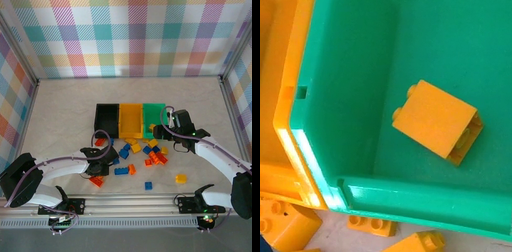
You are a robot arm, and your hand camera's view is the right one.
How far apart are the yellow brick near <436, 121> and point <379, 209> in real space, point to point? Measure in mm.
58 millimeters.

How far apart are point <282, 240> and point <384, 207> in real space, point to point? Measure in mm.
91 millimeters.

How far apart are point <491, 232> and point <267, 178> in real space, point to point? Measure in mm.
139 millimeters.

